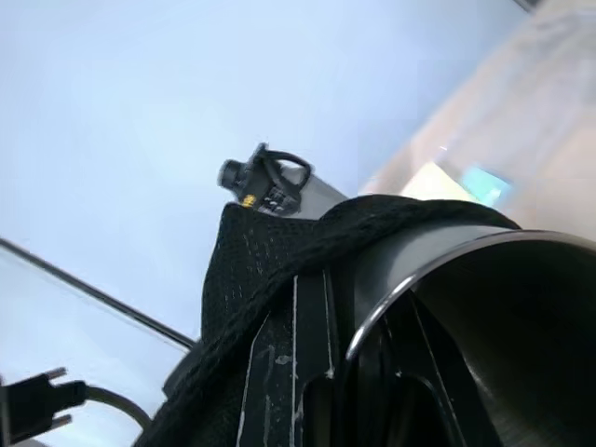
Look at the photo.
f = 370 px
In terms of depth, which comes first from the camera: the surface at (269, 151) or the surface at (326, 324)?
The surface at (326, 324), I think.

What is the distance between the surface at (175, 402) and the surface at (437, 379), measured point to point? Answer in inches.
I get 2.0 in.

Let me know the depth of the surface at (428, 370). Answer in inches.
Estimated at 2.4 in.

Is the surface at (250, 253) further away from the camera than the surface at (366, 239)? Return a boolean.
True

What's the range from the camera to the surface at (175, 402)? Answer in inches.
It's about 3.0 in away.

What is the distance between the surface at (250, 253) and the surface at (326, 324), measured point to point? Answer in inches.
roughly 2.3 in

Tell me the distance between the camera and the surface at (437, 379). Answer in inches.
Roughly 2.3 in.

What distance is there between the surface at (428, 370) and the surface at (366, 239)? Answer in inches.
About 1.1 in, straight-line.

